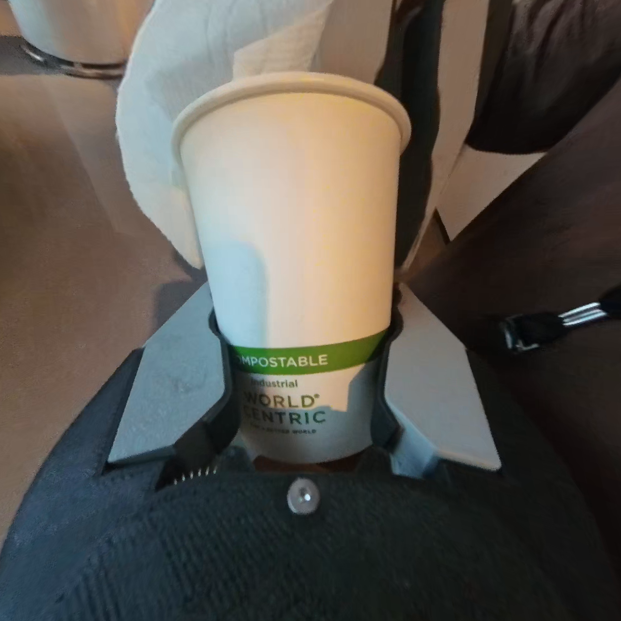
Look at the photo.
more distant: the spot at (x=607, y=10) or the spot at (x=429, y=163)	the spot at (x=607, y=10)
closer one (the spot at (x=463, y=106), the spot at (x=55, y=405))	the spot at (x=463, y=106)
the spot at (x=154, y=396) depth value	7.3 cm
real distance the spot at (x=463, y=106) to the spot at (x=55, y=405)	24.7 cm
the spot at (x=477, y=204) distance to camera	127.5 cm
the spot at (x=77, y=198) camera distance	24.4 cm
